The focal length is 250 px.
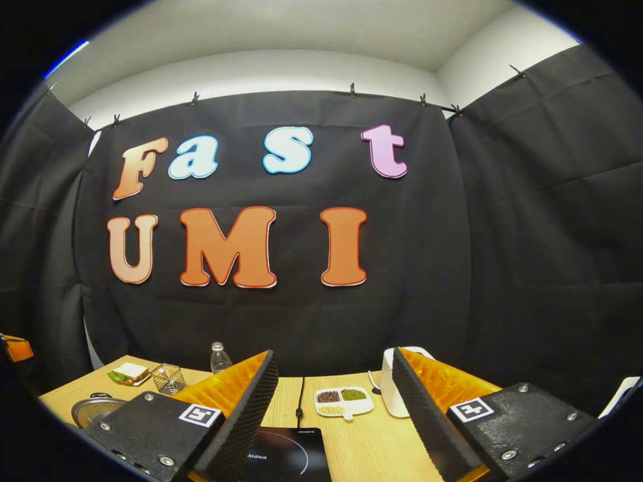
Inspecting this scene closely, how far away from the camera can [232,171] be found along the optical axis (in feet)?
2.83

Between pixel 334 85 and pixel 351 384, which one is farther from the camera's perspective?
pixel 334 85

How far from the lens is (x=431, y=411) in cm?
6.6

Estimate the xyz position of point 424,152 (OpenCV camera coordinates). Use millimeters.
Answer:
(453, -452, 940)

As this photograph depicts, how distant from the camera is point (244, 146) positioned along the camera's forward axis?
87.9 centimetres

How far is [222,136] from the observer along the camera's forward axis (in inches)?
34.54

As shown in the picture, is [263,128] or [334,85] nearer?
[263,128]

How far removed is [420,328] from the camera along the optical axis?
861 mm

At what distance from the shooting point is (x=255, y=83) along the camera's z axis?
100.6 cm

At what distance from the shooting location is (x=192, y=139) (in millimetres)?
868

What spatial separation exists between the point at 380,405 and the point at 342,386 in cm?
16.6

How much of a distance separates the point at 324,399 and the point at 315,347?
277 mm

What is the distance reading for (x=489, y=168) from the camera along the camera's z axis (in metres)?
0.79

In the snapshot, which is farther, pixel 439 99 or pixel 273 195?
pixel 439 99

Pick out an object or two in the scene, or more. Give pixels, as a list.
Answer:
- round grey metal pot [99,409]

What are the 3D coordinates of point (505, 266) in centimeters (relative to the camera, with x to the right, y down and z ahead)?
(68.5, 10.0, 70.2)

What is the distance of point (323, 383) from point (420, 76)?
6.685 ft

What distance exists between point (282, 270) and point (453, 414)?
804 mm
